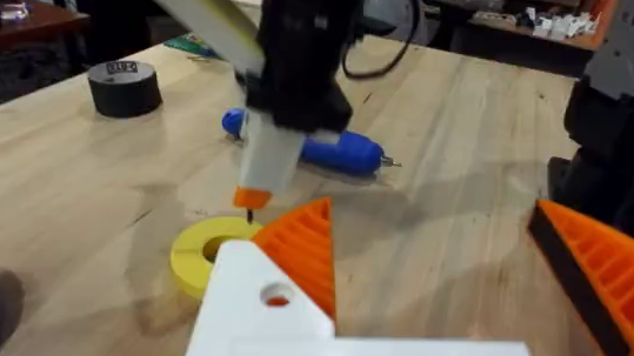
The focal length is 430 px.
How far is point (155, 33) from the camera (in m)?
2.354
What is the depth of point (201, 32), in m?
0.233
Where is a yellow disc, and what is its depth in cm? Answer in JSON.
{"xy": [198, 242], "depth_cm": 37.3}
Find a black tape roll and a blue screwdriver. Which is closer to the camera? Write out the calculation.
Black tape roll: pixel (125, 89), depth ≈ 55.1 cm
Blue screwdriver: pixel (352, 156), depth ≈ 48.3 cm
Depths: 48.3 < 55.1
Answer: blue screwdriver
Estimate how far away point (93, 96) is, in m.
0.566
